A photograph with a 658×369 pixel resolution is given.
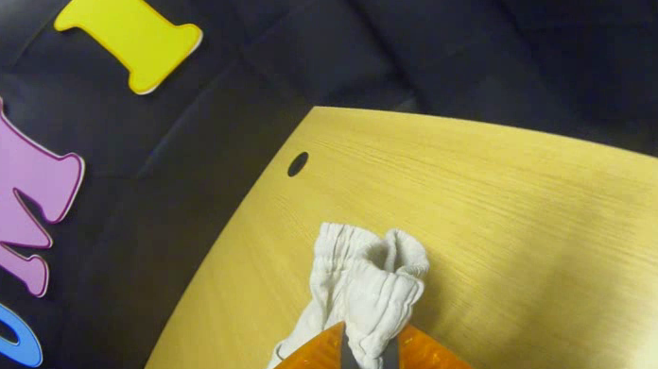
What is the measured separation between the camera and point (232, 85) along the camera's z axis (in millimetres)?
505

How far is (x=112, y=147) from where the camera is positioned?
415mm

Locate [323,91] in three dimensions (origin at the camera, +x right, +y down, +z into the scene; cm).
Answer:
(-1.5, -22.1, 60.6)

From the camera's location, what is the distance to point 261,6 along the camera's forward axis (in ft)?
1.490

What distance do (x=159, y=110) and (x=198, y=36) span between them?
0.511 feet

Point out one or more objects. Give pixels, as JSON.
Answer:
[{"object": "gathered elastic waistband", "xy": [370, 262]}]

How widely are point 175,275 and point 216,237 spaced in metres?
0.135

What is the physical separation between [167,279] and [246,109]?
421mm

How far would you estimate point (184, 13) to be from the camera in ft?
1.272

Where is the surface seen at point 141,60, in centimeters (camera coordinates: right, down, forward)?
(-31.0, -22.5, 38.1)

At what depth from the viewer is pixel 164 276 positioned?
0.538m

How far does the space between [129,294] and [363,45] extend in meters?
0.781

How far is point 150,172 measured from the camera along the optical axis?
472 mm

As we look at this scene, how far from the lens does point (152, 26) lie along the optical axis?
36.7cm

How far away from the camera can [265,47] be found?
0.506 m
